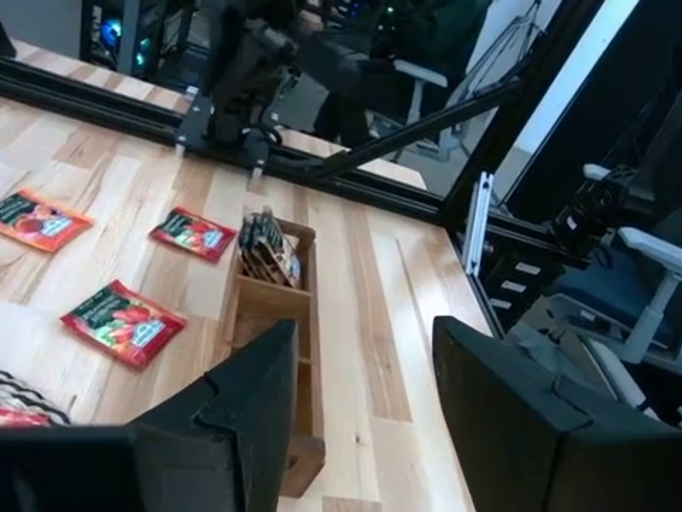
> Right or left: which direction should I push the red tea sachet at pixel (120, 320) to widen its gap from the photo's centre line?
left
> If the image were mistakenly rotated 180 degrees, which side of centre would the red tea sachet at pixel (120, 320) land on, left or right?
right
